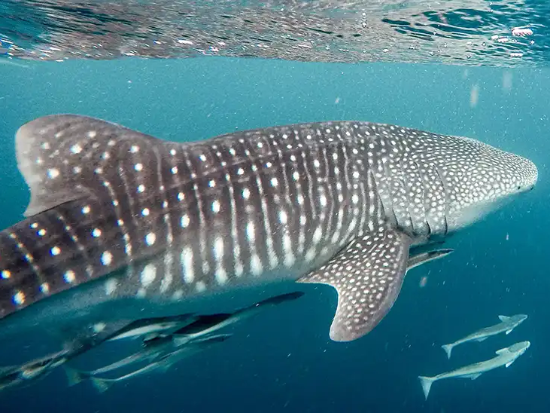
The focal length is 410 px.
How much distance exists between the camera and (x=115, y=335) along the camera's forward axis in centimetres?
427

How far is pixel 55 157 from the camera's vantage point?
3827 millimetres

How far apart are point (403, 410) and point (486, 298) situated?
6346 millimetres

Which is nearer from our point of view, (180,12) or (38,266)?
(38,266)

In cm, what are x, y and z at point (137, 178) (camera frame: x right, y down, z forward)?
(-135, -28, 402)

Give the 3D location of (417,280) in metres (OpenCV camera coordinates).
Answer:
(4.88, 2.55, 14.38)

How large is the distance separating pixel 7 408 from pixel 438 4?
1527cm

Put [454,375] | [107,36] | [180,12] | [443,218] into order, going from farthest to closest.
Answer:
1. [107,36]
2. [180,12]
3. [454,375]
4. [443,218]

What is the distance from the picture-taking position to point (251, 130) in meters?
4.89

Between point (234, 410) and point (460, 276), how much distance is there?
32.5 feet

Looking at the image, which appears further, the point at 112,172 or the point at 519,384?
the point at 519,384

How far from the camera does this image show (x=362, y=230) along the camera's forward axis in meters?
5.08

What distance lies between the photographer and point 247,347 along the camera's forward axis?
12.1 meters

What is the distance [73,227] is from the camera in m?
3.65

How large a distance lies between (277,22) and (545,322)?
15608 millimetres

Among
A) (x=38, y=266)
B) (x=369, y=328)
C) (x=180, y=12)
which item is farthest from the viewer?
(x=180, y=12)

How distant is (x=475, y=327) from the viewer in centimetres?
1468

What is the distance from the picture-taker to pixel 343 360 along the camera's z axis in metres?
12.2

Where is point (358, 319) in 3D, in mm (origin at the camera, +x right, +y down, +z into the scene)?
(836, 1136, 4180)

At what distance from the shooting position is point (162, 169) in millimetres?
4151

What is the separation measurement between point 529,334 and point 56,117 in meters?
18.5

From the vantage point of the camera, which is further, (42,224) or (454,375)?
(454,375)

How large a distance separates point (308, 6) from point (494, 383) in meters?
13.4
